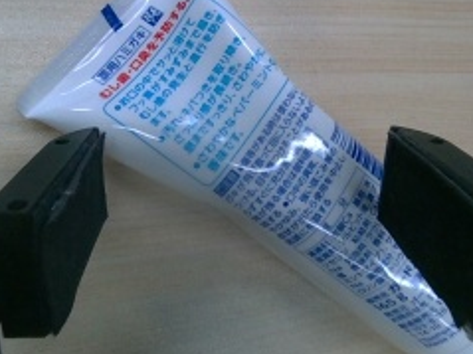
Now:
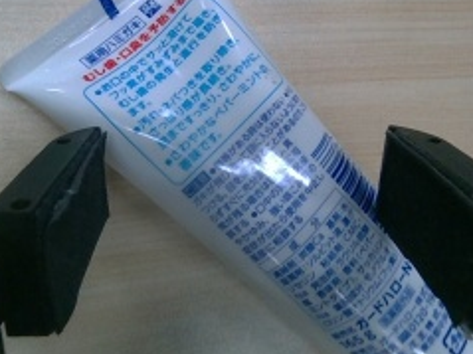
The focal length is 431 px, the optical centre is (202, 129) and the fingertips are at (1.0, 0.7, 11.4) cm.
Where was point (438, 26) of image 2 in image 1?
[442, 24]
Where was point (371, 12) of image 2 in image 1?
[382, 9]
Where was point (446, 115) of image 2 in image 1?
[449, 107]
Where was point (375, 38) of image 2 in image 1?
[385, 33]
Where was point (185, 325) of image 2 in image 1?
[199, 302]
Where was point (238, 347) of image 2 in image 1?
[256, 318]
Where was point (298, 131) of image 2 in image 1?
[314, 120]
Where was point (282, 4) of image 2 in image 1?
out of view
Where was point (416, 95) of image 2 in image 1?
[422, 87]
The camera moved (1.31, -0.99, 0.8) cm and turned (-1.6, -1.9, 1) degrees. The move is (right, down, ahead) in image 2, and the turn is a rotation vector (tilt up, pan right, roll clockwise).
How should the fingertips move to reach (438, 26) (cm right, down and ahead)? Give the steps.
Same point in image 1: (442, 24)
Lens distortion: small
Without the rotation = (442, 24) rotated by (1.6, 1.9, -1) degrees = (461, 5)
Disparity in x = 461 − 438 = 23 px
Pixels from centre = 461 − 202 = 259 px
Depth = (focal length × move right − pixels from centre × move ahead) ÷ disparity = (431 × 1.31 − 259 × 0.8) ÷ 23 = (564.61 − 207.2) ÷ 23 = 357.41 ÷ 23 = 15.5 cm
Right of the camera = (x − centre x) × depth ÷ focal length = (438 − 202) × 15.5 ÷ 431 = 8.5 cm
Down from the camera = (y − centre y) × depth ÷ focal length = (26 − 129) × 15.5 ÷ 431 = -3.7 cm
From the fingertips = (right, down, depth) − fingertips = (8.5, -3.7, 15.5) − (1.0, 0.7, 11.4) = (7.5, -4.4, 4.1) cm
Between the fingers? no
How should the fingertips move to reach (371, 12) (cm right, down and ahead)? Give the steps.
Same point in image 1: (382, 9)
Lens distortion: small
Without the rotation = (382, 9) rotated by (1.6, 1.9, -1) degrees = (398, -9)
Disparity in x = 398 − 371 = 27 px
Pixels from centre = 398 − 202 = 196 px
Depth = (focal length × move right − pixels from centre × move ahead) ÷ disparity = (431 × 1.31 − 196 × 0.8) ÷ 27 = (564.61 − 156.8) ÷ 27 = 407.81 ÷ 27 = 15.1 cm
Right of the camera = (x − centre x) × depth ÷ focal length = (371 − 202) × 15.1 ÷ 431 = 5.9 cm
Down from the camera = (y − centre y) × depth ÷ focal length = (12 − 129) × 15.1 ÷ 431 = -4.1 cm
From the fingertips = (right, down, depth) − fingertips = (5.9, -4.1, 15.1) − (1.0, 0.7, 11.4) = (4.9, -4.8, 3.7) cm
Between the fingers? no
